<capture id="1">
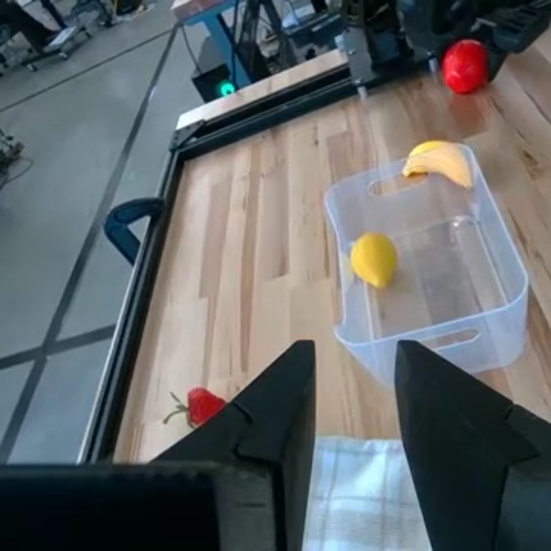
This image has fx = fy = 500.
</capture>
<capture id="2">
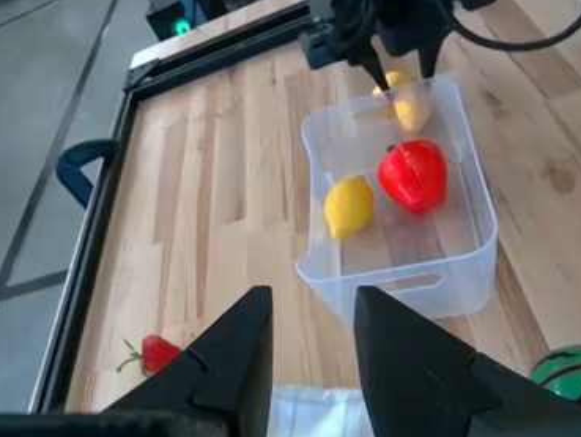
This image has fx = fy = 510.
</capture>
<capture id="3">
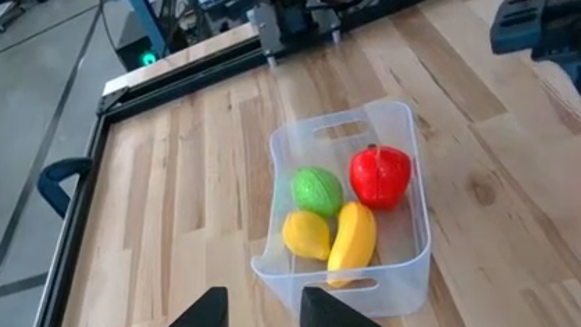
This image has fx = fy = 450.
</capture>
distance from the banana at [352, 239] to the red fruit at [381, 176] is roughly 6.2 centimetres
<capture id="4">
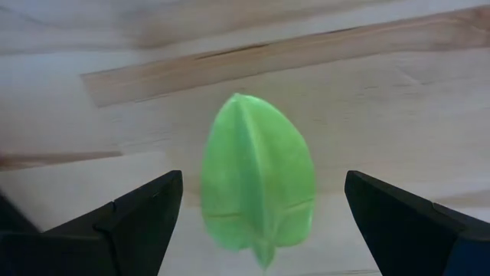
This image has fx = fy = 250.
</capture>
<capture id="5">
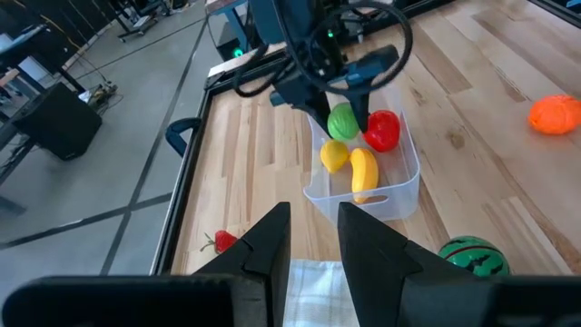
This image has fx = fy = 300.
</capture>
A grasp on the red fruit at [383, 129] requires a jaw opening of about 5.0 centimetres.
